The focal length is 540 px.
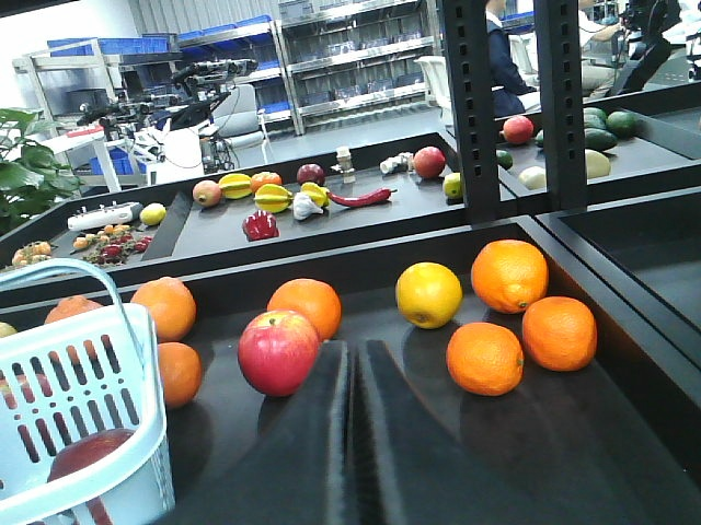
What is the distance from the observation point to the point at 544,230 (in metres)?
0.77

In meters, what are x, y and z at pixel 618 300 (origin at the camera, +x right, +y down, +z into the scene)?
(0.272, 0.056, 0.556)

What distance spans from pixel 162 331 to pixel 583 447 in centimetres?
55.7

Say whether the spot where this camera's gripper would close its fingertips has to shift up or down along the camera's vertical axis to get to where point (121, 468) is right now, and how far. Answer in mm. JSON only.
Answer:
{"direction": "down", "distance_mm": 106}

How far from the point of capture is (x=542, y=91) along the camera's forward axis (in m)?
0.81

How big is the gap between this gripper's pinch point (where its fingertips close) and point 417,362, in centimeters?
53.6

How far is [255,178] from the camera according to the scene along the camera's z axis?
1520 mm

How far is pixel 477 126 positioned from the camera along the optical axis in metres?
0.79

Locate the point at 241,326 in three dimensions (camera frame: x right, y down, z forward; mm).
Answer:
(-164, 123, 821)

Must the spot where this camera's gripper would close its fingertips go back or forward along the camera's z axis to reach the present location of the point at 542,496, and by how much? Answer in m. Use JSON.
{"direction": "forward", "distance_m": 0.310}

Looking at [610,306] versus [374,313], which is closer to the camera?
[610,306]

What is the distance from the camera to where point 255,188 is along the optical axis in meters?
1.52

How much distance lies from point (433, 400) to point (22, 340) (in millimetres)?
411

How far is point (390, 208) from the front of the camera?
1228 millimetres

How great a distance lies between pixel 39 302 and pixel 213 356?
33.9 centimetres

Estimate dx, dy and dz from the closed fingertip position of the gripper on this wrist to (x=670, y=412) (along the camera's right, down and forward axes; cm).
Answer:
(25.6, 10.4, 31.8)

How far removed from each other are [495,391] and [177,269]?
61.4cm

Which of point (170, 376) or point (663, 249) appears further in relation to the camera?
point (663, 249)

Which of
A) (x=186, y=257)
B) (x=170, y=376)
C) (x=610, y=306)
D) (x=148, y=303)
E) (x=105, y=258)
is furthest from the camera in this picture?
(x=105, y=258)

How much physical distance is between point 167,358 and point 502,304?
1.324 ft

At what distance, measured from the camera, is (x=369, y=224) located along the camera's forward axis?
3.056 feet

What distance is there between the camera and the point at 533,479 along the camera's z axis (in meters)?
0.45

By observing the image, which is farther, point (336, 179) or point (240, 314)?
point (336, 179)

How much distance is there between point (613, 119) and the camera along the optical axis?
1406mm

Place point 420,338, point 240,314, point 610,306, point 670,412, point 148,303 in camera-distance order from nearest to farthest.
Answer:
1. point 670,412
2. point 610,306
3. point 420,338
4. point 148,303
5. point 240,314

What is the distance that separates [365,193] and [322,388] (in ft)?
4.30

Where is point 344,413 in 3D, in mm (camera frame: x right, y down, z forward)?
(-1, 28, 90)
